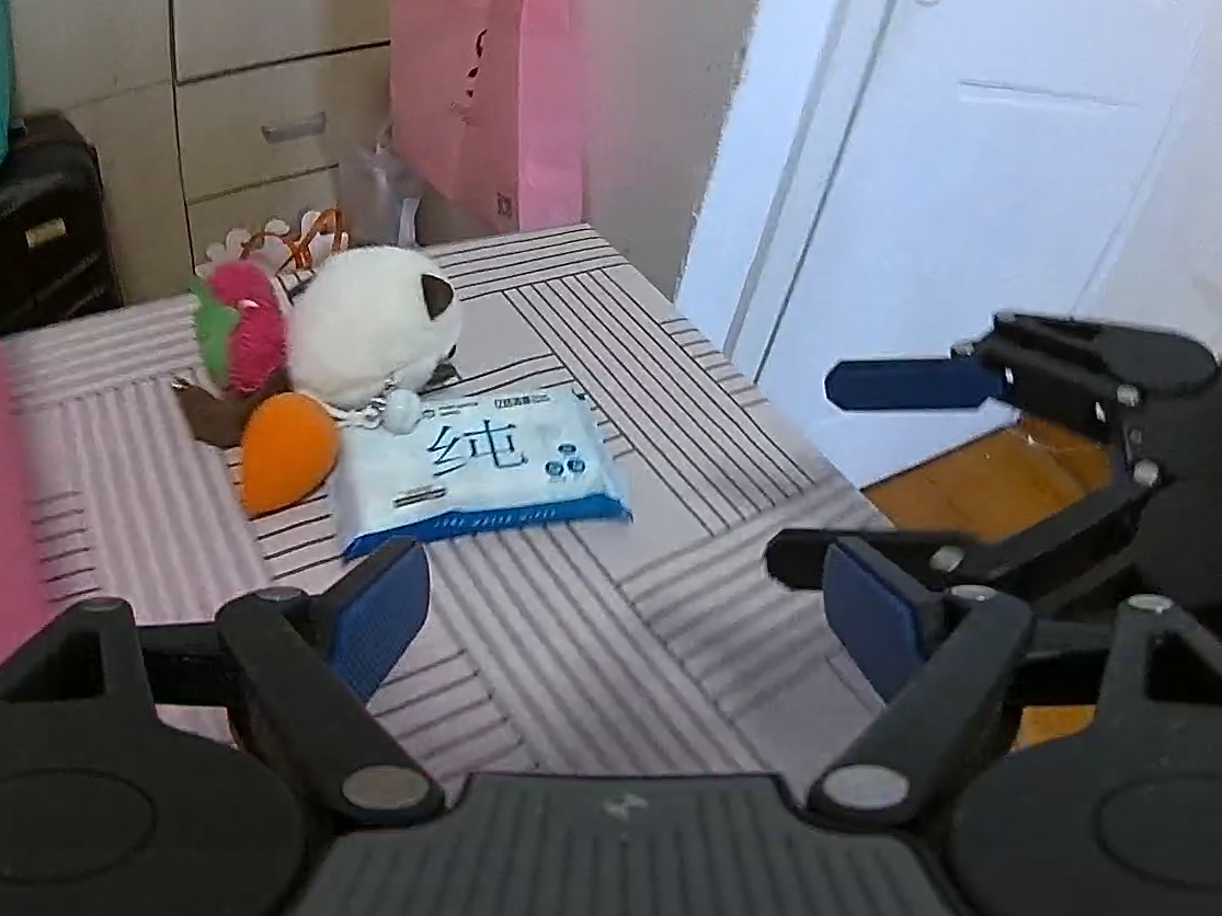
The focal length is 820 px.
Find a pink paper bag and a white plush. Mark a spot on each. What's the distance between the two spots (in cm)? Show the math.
Pink paper bag: pixel (484, 42), depth ≈ 78.4 cm
White plush: pixel (380, 313), depth ≈ 34.1 cm
Gap across the image ≈ 30.7 cm
Depth gap = 78.4 − 34.1 = 44.3 cm
Total distance = √(gap across the image² + depth gap²) = √(30.7² + 44.3²) = 53.9 cm
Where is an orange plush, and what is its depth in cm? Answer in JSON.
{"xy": [289, 447], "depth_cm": 31.4}
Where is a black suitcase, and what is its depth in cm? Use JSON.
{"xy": [34, 219], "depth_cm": 69.6}
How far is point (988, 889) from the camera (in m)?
0.044
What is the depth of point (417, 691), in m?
0.275
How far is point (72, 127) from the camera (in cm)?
79.3
